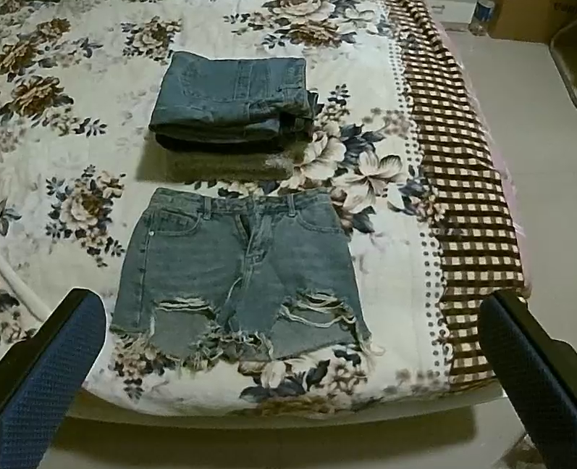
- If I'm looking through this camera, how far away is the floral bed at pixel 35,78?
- 106.4 cm
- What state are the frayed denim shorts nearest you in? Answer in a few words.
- Unfolded and laid out flat
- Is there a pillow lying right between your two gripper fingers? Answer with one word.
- No
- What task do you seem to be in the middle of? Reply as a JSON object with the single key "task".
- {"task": "folding and stacking clothes"}
